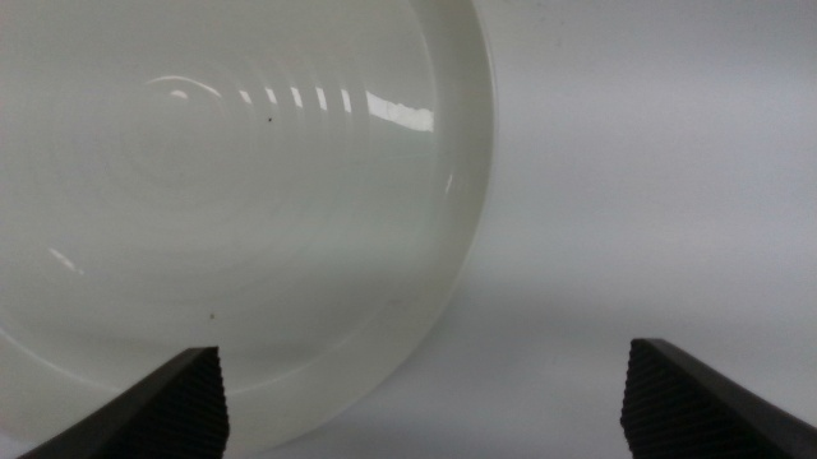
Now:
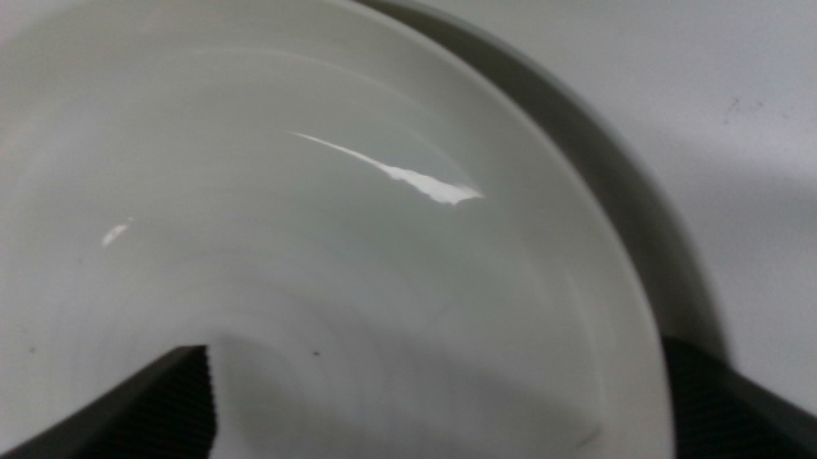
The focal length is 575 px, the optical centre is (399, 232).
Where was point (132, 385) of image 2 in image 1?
on the gripper
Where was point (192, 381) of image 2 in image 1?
on the gripper
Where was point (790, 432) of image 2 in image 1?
on the gripper
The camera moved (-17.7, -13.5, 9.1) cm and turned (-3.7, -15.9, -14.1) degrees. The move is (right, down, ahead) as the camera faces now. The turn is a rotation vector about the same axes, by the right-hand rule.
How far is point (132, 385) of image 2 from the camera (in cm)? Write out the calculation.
In image 1: it moves with the camera, so can't triangulate
Estimated depth ~ 9.8 cm
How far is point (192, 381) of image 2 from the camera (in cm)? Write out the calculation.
In image 1: it moves with the camera, so can't triangulate
Estimated depth ~ 10.9 cm
